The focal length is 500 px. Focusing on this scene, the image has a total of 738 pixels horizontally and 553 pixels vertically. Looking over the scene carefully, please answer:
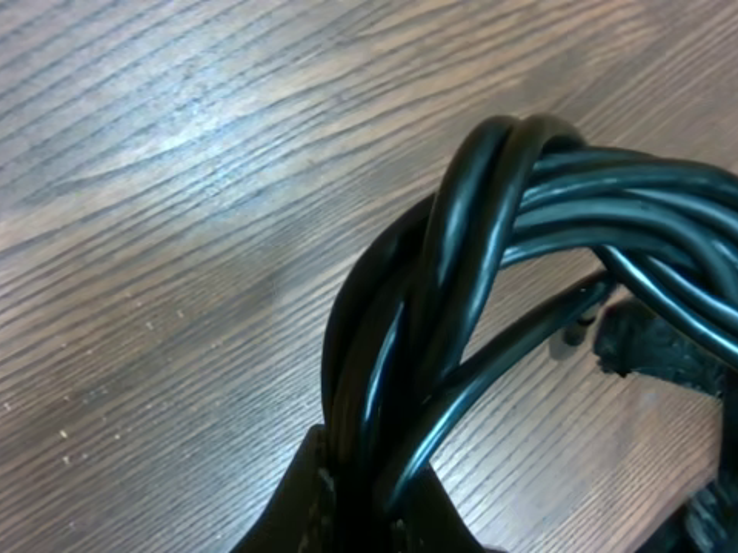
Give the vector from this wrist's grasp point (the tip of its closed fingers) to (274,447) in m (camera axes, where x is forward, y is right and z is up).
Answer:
(0.134, -0.043, -0.045)

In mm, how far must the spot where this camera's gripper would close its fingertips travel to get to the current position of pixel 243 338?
137

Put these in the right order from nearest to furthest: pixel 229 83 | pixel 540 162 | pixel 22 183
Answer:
1. pixel 540 162
2. pixel 22 183
3. pixel 229 83

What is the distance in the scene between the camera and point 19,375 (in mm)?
193

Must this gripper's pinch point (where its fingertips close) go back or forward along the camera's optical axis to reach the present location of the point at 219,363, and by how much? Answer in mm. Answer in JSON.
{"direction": "forward", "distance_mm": 123}

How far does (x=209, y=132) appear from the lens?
0.687ft

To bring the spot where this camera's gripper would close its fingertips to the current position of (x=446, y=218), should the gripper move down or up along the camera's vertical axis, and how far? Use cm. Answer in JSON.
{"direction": "up", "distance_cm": 4.3}

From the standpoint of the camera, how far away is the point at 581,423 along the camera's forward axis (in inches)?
11.31

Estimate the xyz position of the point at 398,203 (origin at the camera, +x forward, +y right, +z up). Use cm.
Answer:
(24.0, 1.4, 3.5)

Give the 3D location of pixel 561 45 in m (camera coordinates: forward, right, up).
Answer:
(0.263, 0.102, 0.123)

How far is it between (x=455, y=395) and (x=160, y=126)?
17.8 centimetres

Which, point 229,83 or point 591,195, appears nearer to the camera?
point 591,195

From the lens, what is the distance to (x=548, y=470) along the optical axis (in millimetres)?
282

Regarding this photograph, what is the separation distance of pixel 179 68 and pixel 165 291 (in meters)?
0.092

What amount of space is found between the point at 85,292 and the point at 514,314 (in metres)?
0.203

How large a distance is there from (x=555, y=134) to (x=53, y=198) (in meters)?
0.188

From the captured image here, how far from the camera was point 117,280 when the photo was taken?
202mm

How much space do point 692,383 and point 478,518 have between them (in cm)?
16.9

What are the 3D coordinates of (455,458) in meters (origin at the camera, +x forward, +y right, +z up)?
(0.261, 0.046, -0.096)

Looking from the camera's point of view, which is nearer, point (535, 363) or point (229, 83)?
point (229, 83)

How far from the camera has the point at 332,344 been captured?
90 mm

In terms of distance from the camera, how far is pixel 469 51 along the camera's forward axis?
246 millimetres

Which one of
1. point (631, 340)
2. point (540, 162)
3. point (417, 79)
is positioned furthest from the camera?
point (417, 79)

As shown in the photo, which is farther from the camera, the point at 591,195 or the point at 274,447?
the point at 274,447

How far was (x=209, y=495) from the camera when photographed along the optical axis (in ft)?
0.725

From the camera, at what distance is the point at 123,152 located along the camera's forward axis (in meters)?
0.199

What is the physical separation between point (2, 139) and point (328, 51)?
134 millimetres
